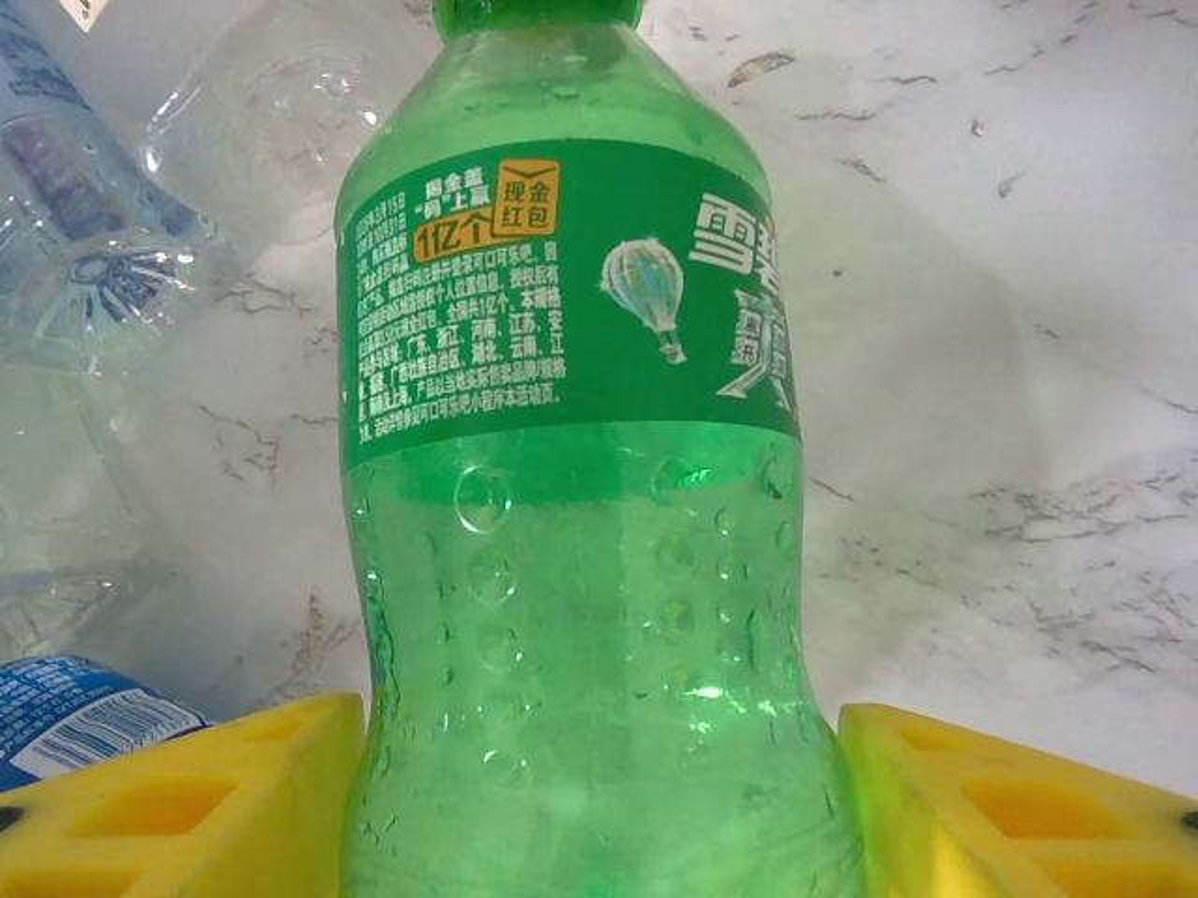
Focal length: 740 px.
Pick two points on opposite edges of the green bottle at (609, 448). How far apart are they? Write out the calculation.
Physical span ≈ 5.4 cm
Endpoints: (341, 453), (799, 446)
Span in the image = √((799 − 341)² + (453 − 446)²) = 458 px
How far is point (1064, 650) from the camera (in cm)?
15.0
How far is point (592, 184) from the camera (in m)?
0.08
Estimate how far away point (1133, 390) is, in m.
0.15
